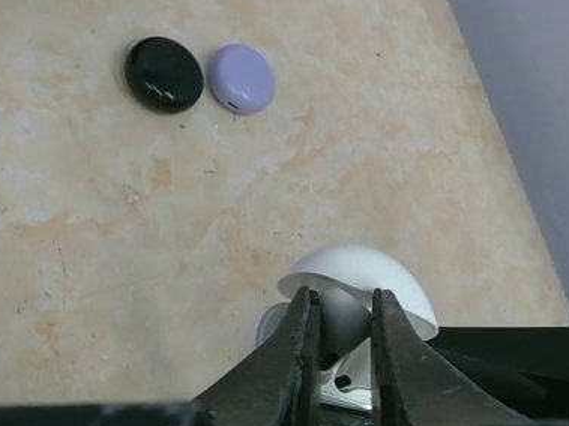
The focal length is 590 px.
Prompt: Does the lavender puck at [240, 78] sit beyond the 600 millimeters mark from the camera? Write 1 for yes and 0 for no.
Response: 0

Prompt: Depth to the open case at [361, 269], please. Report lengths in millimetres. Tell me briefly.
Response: 150 millimeters.

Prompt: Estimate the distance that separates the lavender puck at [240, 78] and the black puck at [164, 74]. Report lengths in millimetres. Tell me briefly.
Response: About 57 millimeters.

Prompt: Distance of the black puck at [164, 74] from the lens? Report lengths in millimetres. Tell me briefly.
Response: Close to 367 millimeters.

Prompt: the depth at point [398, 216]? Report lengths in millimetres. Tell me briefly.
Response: Maybe 487 millimeters.

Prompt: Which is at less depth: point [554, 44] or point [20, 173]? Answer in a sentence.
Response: Point [20, 173] is closest.

